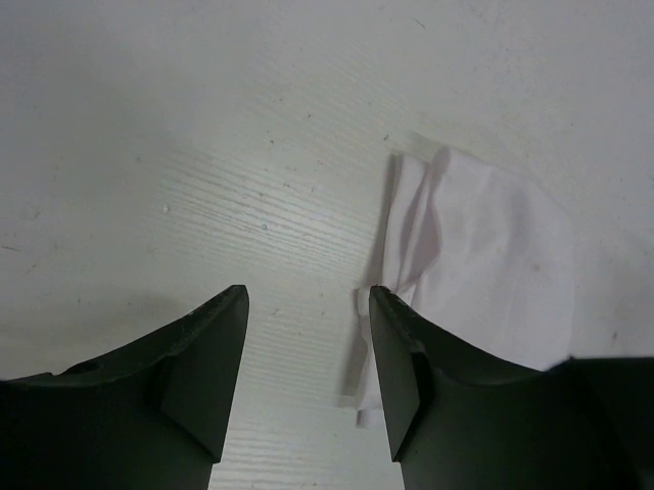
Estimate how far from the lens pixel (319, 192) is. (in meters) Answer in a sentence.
In camera coordinates, pixel (319, 192) has a depth of 0.226 m.
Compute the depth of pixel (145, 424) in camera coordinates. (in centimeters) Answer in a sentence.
Along the camera's viewing axis, pixel (145, 424) is 6.7 cm out.
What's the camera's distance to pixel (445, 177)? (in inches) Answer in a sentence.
The range from the camera to pixel (445, 177) is 10.0 in.
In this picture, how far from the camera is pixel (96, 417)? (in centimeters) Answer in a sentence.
The distance from the camera to pixel (96, 417) is 5.3 cm.
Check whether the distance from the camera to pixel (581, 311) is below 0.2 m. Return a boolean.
False
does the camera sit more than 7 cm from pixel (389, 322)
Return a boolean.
True
